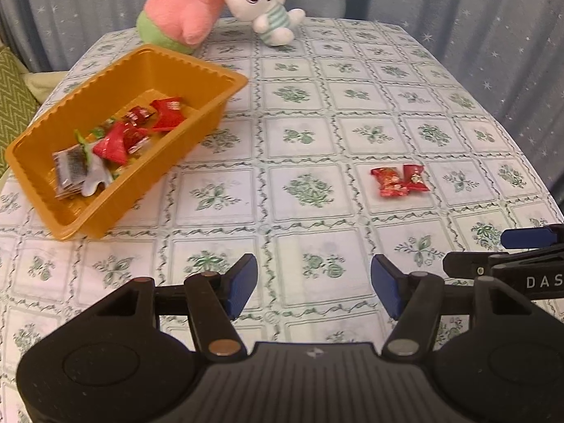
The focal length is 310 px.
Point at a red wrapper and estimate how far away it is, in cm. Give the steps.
Position in the image: (391, 186)
Edges: (383, 167), (395, 196)
Apparent span = √((395 − 383)² + (196 − 167)²) = 31 px
Actual span ≈ 3.6 cm
Distance = focal length × actual span / apparent span = 310 × 3.6 / 31 = 36.0 cm
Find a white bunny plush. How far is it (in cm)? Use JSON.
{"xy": [253, 0], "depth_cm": 45.2}
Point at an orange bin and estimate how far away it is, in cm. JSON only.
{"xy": [148, 73], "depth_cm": 39.2}
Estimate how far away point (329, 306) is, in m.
0.249
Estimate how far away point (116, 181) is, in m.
0.227
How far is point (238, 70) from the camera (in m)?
0.467
